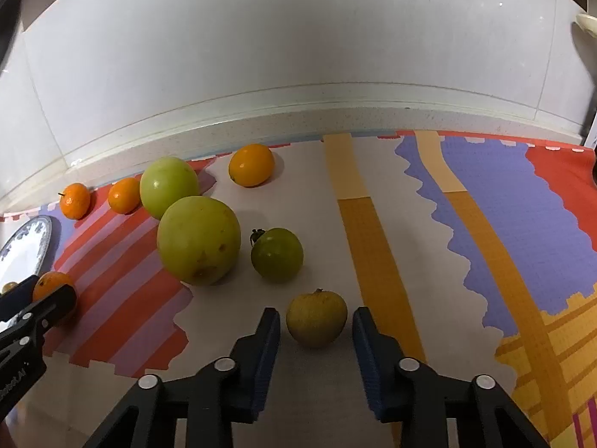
For a 4 centimetres opening, is the dark green tomato-like fruit at pixel (276, 254) narrow enough? Answer in JSON. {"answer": true}
The dark green tomato-like fruit at pixel (276, 254) from the dull yellow-green fruit at pixel (317, 318), distance, in centimeters? Answer in JSON. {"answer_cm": 4.2}
Along the viewing direction, how far away is the dark green tomato-like fruit at pixel (276, 254), in centimeters? Answer in JSON. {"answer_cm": 13.5}
